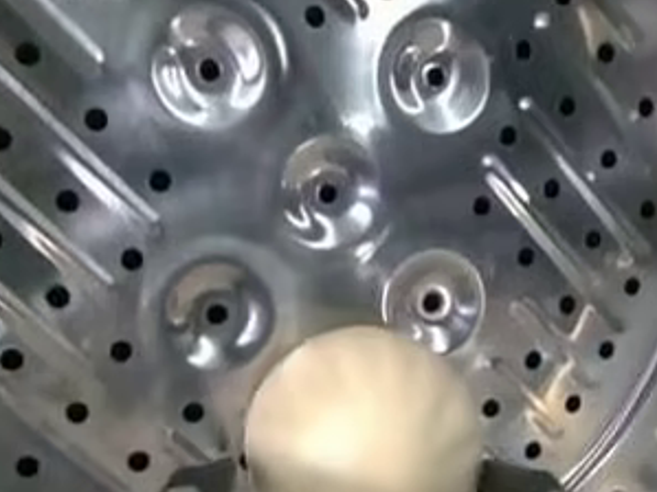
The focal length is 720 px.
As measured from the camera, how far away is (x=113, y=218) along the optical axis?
0.21 m

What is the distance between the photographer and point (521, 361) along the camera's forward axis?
0.25m

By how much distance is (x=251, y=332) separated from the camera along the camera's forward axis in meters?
0.22

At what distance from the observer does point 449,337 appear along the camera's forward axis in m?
0.24

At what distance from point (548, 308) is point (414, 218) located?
0.06m

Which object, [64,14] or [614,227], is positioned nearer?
[64,14]

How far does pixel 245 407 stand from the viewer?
24.1cm

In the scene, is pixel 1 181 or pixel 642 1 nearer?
pixel 1 181

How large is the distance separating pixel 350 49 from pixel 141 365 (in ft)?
0.38

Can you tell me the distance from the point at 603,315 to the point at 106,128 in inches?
7.02

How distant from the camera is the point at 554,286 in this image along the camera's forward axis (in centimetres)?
25.1

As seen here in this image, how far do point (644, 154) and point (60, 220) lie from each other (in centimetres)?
19.5

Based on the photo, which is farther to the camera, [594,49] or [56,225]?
[594,49]

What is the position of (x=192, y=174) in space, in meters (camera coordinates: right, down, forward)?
(-0.040, -0.021, 0.215)

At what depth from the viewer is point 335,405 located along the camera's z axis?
0.752ft

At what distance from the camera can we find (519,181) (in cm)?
24.4

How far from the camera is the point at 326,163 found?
0.741ft

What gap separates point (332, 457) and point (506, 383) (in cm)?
6.9

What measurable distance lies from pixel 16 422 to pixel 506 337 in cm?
16.2

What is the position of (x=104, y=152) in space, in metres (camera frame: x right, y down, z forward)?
(-0.064, -0.026, 0.209)

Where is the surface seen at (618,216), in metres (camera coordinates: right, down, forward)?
(0.102, -0.010, 0.254)
